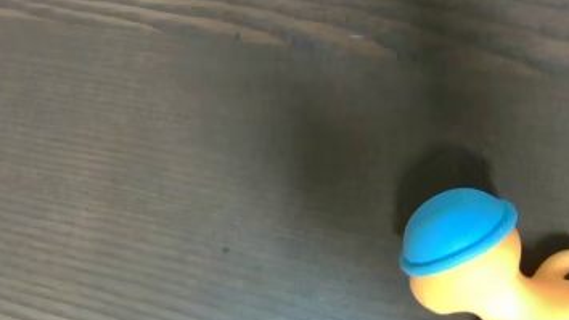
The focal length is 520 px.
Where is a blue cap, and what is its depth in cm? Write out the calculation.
Pixel: (463, 222)
Edge pixels: (403, 252), (505, 201)
Size in pixels = sqrt((505 - 403)^2 + (252 - 201)^2) = 114 px
Physical size: about 4.7 cm
Depth = focal length * physical size / size in pixels = 520 * 4.7 / 114 = 21.4 cm
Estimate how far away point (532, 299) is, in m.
0.217
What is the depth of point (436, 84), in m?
0.274
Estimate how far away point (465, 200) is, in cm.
21.9
